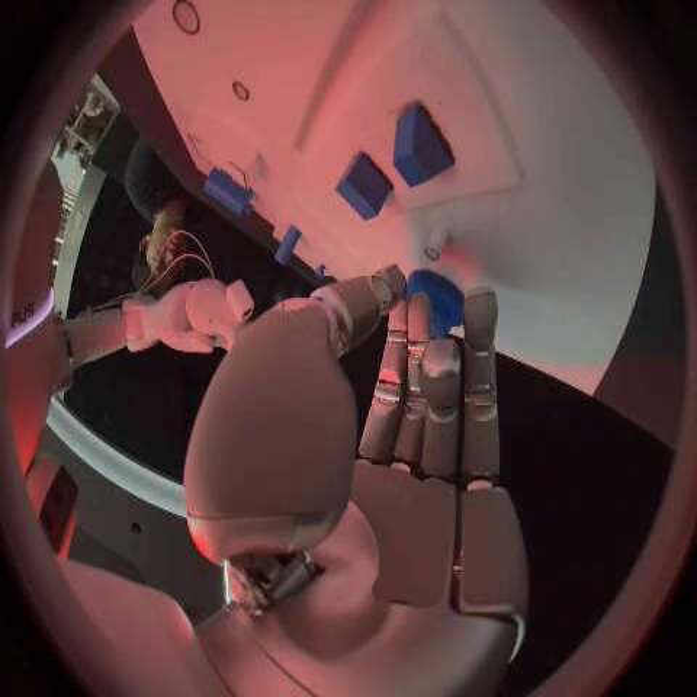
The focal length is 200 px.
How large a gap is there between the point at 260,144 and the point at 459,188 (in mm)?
144

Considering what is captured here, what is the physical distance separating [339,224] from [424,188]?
0.104m

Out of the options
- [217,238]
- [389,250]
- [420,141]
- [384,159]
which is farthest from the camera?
[217,238]

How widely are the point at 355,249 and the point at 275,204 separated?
4.46 inches

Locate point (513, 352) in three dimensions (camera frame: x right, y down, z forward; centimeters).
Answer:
(15.2, 0.2, 14.5)

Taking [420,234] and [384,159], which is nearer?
[384,159]

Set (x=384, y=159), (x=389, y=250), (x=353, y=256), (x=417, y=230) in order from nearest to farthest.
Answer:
(x=384, y=159) < (x=417, y=230) < (x=389, y=250) < (x=353, y=256)

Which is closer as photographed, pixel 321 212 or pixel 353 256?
pixel 321 212

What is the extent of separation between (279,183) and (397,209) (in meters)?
0.126

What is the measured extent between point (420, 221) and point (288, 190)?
0.424 ft

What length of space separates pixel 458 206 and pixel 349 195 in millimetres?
53

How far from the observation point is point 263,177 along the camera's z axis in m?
0.159

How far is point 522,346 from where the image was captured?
0.415 feet

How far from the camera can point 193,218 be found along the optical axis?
0.455 metres

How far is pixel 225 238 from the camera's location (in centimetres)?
50.2

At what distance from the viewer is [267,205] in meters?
0.220

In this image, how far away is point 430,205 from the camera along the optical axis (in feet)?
0.286

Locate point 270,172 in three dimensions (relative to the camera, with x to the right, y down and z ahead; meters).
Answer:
(-0.072, -0.129, 0.142)

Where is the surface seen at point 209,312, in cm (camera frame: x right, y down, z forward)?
(-23.2, -4.9, 27.6)

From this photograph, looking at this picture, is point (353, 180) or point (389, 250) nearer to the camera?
point (353, 180)

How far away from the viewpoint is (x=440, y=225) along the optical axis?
9.5cm

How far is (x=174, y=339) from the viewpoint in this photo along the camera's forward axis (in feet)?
0.936

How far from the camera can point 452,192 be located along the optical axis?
6.5 cm
